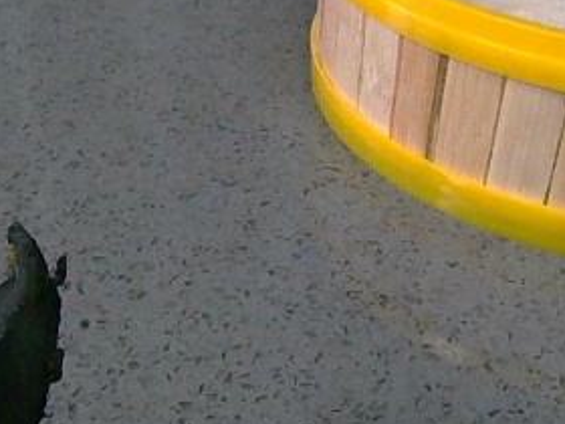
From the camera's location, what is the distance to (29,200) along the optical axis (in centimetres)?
24.5

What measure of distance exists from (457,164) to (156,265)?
90 mm

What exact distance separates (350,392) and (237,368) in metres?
0.03

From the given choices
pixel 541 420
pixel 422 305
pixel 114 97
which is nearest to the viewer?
pixel 541 420

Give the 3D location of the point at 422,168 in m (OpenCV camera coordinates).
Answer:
(0.042, -0.013, 0.241)

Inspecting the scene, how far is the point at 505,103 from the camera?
0.21m

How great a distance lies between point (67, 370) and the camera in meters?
0.20

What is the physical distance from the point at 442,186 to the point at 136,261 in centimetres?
9.1

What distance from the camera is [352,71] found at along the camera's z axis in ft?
0.84

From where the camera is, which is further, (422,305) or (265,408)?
(422,305)

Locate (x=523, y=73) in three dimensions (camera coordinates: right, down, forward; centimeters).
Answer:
(6.3, -3.6, 20.4)

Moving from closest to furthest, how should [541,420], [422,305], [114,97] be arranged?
[541,420] → [422,305] → [114,97]

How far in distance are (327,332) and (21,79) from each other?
16.7cm

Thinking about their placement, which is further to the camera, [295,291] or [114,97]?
[114,97]

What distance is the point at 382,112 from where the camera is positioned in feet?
0.81

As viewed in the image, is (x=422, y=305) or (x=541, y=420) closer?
(x=541, y=420)

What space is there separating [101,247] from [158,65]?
0.11 meters

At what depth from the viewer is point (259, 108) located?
11.43 inches

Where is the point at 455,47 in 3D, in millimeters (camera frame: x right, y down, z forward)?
(47, -45, 213)

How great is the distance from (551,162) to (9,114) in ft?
0.60

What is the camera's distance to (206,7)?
14.15 inches

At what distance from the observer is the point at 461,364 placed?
0.20m

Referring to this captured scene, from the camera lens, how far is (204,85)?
0.990 feet
